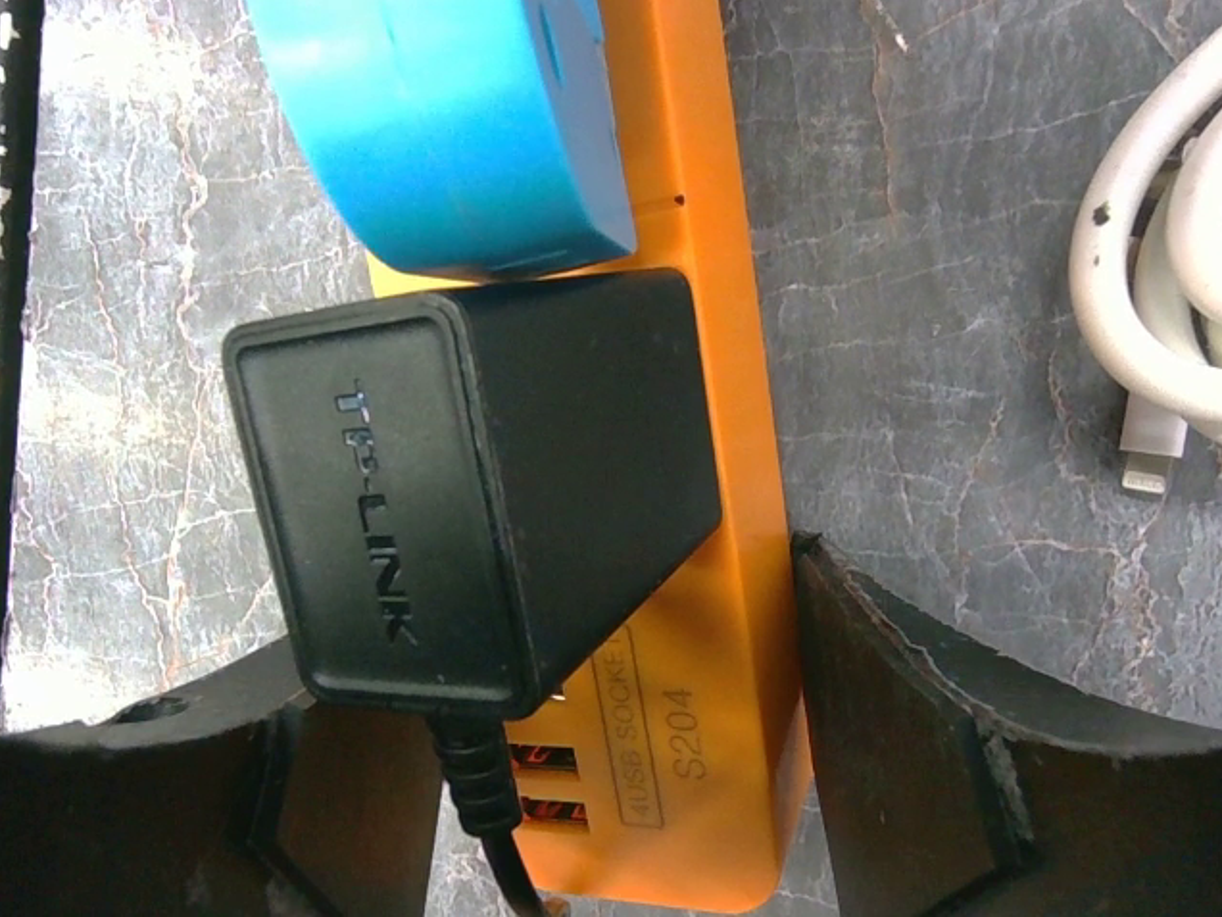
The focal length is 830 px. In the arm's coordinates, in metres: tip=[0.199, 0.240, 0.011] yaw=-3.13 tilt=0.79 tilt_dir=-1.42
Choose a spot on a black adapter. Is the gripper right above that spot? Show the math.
Black adapter: at (464, 475)
Where the gripper would land: (630, 551)
Error right in the picture ≈ -0.001 m
Error up in the picture ≈ 0.024 m
Picture right, in the arm's axes = (cos(yaw), sin(yaw)) = (cos(-3.13), sin(-3.13)) = (-1.000, -0.012)
Picture up, in the arm's axes = (-sin(yaw), cos(yaw)) = (0.012, -1.000)
Move = error right × picture right + error up × picture up = -0.001 × (-1.000, -0.012) + 0.024 × (0.012, -1.000) = (0.001, -0.024) m
Goal = tip + move = (0.199, 0.240) + (0.001, -0.024) = (0.200, 0.216) m
Distance to move = √(0.001² + (-0.024)²) = 0.024 m
Lined up (within 0.02 m)? 0.024 ≥ 0.02, so no
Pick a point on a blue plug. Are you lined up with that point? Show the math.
Blue plug: at (444, 120)
Where the gripper would land: (630, 551)
Error right in the picture ≈ 0.002 m
Error up in the picture ≈ 0.048 m
Picture right, in the arm's axes = (cos(yaw), sin(yaw)) = (cos(-3.13), sin(-3.13)) = (-1.000, -0.012)
Picture up, in the arm's axes = (-sin(yaw), cos(yaw)) = (0.012, -1.000)
Move = error right × picture right + error up × picture up = 0.002 × (-1.000, -0.012) + 0.048 × (0.012, -1.000) = (-0.001, -0.048) m
Goal = tip + move = (0.199, 0.240) + (-0.001, -0.048) = (0.198, 0.192) m
Distance to move = √((-0.001)² + (-0.048)²) = 0.048 m
Lined up (within 0.02 m)? 0.048 ≥ 0.02, so no
